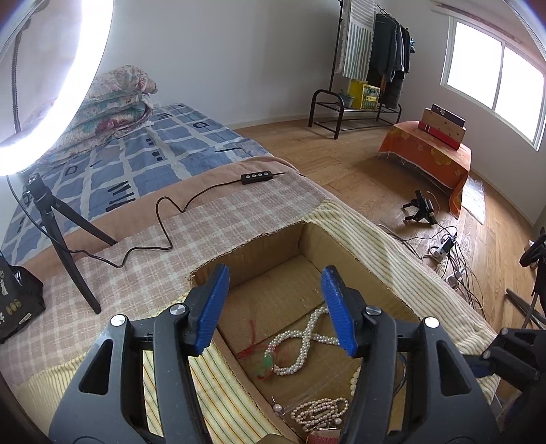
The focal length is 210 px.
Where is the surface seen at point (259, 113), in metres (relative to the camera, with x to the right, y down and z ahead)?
(-0.119, -0.869, 1.653)

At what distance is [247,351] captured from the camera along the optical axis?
191mm

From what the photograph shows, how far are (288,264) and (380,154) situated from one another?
1470 mm

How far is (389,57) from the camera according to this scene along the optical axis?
132.2cm

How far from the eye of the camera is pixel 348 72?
55.00 inches

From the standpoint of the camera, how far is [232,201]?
38.5 cm

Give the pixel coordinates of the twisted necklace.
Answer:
(300, 345)

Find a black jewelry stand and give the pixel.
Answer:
(17, 304)

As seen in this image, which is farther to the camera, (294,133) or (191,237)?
(294,133)

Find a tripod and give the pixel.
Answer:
(69, 264)

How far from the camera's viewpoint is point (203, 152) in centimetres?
57.1

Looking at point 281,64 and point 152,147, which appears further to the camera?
point 281,64

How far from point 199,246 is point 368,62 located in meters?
2.126

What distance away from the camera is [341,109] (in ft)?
4.743

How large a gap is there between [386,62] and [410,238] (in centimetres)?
169.8

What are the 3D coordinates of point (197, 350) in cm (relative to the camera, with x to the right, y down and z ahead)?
(-2.8, 5.0, 6.2)

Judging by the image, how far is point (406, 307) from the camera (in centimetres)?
17.9

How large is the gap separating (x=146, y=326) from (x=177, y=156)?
22.99 inches

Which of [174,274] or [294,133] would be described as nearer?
[174,274]

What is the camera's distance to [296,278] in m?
0.266
